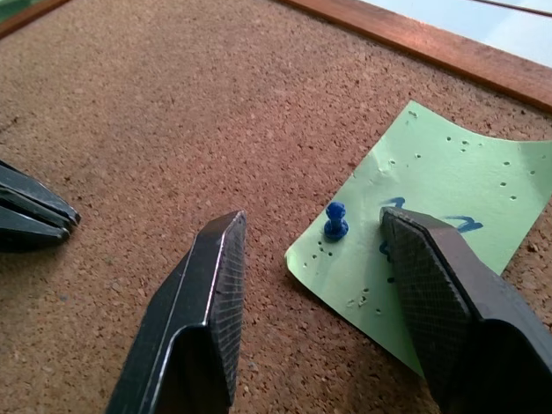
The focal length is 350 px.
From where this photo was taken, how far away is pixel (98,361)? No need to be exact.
The camera is 10 centimeters from pixel (98,361).
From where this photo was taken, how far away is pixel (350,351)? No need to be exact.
The camera is 9 centimeters from pixel (350,351).
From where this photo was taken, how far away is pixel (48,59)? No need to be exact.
The camera is 20 centimeters from pixel (48,59).
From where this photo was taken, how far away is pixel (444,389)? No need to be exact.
The camera is 7 centimeters from pixel (444,389).
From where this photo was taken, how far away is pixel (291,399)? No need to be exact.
The camera is 8 centimeters from pixel (291,399).
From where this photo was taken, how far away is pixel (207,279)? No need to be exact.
The camera is 7 centimeters from pixel (207,279).
